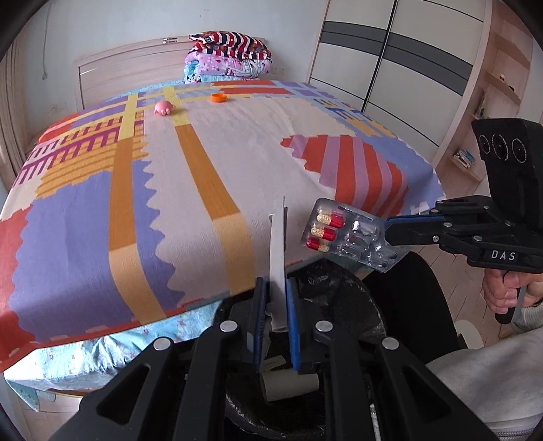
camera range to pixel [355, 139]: 34 centimetres.
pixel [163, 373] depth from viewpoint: 5 centimetres.
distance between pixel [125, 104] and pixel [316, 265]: 49 centimetres.
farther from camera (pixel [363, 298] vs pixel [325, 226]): Pixel [363, 298].
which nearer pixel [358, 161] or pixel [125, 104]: Pixel [358, 161].
